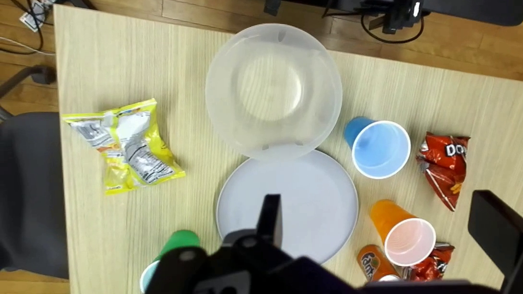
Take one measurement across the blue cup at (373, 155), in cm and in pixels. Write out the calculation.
Physical size ≈ 9.8 cm
Edges: (370, 178), (380, 121)
Apparent size = √((380 - 370)² + (178 - 121)²) = 58 px
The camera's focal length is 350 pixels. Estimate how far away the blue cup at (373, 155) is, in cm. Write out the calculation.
Depth = focal length · physical size / apparent size = 350 · 9.8 / 58 = 59.1 cm
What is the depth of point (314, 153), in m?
0.636
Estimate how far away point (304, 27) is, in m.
1.284
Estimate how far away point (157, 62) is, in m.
0.550
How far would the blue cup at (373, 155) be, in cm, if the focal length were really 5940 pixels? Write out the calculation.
Depth = focal length · physical size / apparent size = 5940 · 9.8 / 58 = 1003.7 cm
